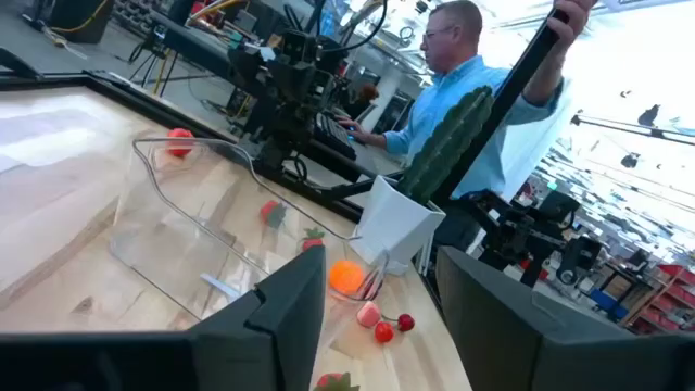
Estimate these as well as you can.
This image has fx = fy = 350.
The fruit seen at (384,329) left of the gripper?
A) Yes
B) No
Answer: B)
The fruit seen at (384,329) - up or down from the gripper's centerline in the wrist image?
A) up
B) down
Answer: B)
